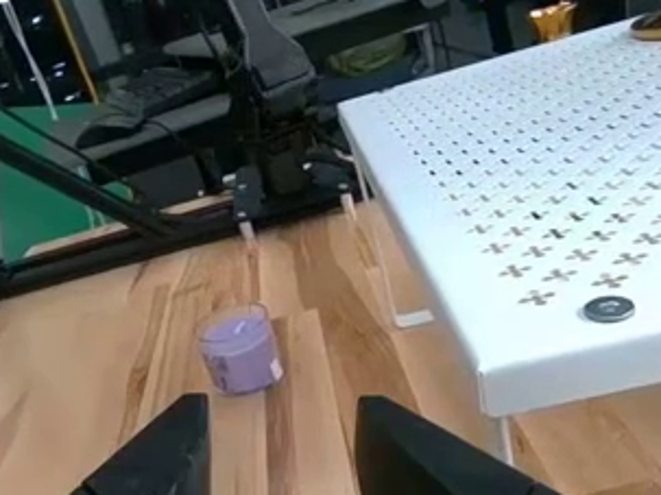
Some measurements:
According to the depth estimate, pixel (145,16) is 352 cm from the camera.
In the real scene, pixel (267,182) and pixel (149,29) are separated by 308 cm, point to point.
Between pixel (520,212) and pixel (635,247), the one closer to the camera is pixel (635,247).
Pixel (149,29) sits 354 cm from the camera.
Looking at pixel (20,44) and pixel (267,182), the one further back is pixel (20,44).
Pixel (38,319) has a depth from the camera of 67 cm.
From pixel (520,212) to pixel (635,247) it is 4 cm.
